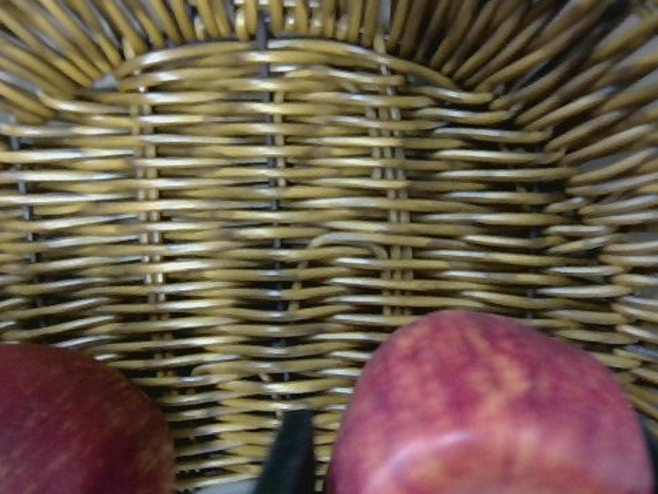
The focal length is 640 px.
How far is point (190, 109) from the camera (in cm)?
16.6
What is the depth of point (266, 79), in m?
0.165
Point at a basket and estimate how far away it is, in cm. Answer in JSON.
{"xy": [259, 136], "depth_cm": 16.7}
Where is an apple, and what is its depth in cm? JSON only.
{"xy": [492, 443], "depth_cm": 11.4}
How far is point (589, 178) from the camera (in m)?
0.170
